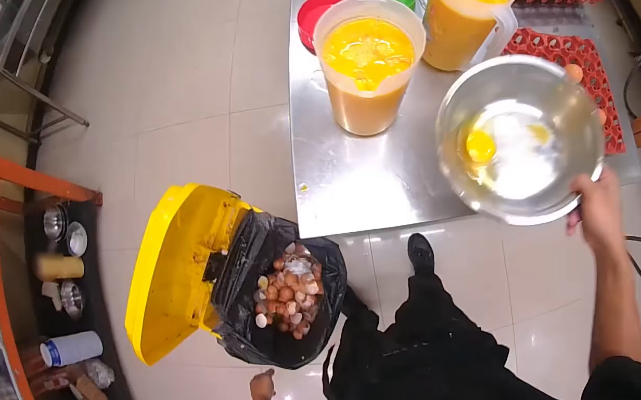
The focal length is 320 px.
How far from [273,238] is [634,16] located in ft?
10.688

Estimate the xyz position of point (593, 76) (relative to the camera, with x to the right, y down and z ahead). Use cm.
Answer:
(57.6, -27.2, 46.8)

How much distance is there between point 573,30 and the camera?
533 mm

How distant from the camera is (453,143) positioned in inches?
15.57

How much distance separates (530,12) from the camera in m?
0.554

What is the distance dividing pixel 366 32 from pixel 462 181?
241 millimetres

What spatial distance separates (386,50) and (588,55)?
1.747 ft

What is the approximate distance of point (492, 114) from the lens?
39.2 centimetres

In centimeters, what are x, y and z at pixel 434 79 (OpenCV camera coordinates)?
(21.1, -23.3, 55.4)

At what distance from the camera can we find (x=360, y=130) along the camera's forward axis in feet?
1.751

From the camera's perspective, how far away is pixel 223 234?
866mm

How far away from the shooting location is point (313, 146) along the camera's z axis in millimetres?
556

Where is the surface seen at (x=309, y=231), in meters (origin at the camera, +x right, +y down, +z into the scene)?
(-0.020, 0.052, 0.546)

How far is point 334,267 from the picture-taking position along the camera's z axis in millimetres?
844

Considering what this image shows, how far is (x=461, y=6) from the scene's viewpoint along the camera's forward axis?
0.367 meters
